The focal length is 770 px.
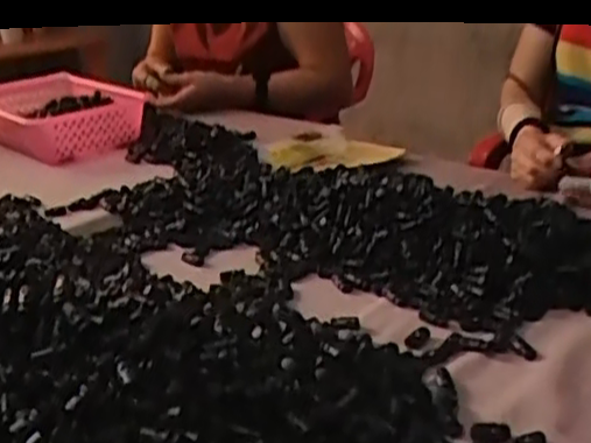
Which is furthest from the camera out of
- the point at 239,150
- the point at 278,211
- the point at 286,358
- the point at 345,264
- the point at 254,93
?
the point at 254,93

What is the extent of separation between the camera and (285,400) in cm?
54.1

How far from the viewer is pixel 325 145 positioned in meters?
1.11

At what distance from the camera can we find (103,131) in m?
1.18

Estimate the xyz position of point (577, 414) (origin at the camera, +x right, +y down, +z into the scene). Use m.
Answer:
(0.214, 0.146, 0.590)

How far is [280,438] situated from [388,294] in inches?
10.75

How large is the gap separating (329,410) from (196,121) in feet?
2.47

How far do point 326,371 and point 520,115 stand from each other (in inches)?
27.38

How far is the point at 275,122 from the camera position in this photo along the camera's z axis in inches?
45.92

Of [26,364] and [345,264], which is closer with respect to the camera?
[26,364]

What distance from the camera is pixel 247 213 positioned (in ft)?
3.07

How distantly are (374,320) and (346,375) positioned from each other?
14.9 cm

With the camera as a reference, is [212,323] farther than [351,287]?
No

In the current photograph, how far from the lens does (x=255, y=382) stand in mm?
545

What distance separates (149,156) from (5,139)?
0.963ft

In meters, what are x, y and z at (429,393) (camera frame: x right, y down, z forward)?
(0.105, 0.134, 0.605)

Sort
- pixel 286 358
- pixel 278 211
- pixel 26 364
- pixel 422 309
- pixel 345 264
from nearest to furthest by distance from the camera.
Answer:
pixel 26 364
pixel 286 358
pixel 422 309
pixel 345 264
pixel 278 211

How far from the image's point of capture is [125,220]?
950 millimetres

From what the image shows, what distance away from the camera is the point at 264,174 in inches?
39.77

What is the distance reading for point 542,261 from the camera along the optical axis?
0.77 meters

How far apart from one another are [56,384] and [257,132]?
29.16 inches

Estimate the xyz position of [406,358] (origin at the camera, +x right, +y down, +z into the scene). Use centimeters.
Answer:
(9.2, 11.4, 64.7)

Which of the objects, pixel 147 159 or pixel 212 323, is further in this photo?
pixel 147 159
